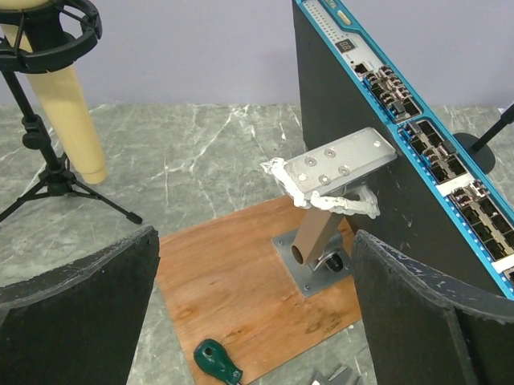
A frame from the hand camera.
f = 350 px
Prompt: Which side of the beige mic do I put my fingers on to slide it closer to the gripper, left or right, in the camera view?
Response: Left.

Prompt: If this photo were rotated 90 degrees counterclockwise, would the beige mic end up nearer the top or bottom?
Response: Bottom.

